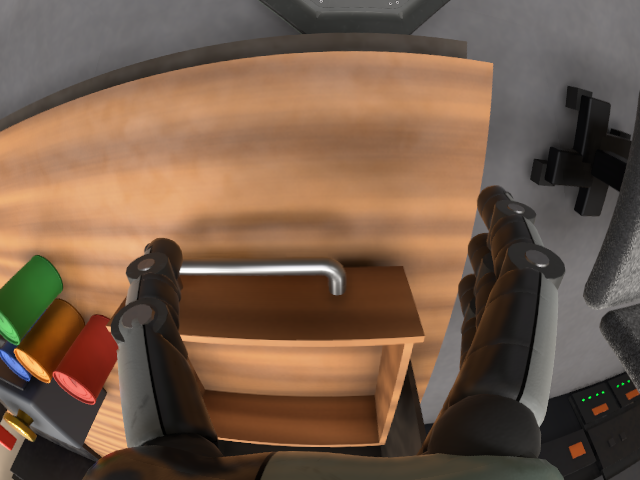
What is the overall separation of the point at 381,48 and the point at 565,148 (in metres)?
1.011

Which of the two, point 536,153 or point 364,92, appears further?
point 536,153

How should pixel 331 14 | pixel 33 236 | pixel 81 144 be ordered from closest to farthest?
pixel 81 144, pixel 33 236, pixel 331 14

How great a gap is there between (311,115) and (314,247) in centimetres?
10.9

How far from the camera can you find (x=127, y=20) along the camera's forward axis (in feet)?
2.343

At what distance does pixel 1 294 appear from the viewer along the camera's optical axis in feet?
0.699

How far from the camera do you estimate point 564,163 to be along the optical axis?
80.4 cm

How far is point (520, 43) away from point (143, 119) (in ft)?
3.564

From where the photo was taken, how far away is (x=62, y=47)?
72.7 centimetres

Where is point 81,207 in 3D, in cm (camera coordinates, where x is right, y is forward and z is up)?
(-23.7, 24.8, 3.2)

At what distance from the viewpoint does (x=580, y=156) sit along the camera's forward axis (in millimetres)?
784

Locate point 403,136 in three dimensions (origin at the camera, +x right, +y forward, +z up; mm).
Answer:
(61, 214, 75)

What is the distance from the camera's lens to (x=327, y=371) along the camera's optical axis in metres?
0.310

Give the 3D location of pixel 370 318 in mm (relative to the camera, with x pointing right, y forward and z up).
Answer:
(33, 202, -52)

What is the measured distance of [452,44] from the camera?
0.216 meters

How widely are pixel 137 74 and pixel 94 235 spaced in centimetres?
16.6

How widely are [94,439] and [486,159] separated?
1546 mm

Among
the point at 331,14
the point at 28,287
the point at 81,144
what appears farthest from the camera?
the point at 331,14

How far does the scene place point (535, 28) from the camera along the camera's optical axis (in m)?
0.689

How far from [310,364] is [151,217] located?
0.692ft

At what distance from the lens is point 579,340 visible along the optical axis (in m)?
1.441

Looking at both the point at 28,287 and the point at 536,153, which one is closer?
the point at 28,287

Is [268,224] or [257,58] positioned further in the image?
[268,224]
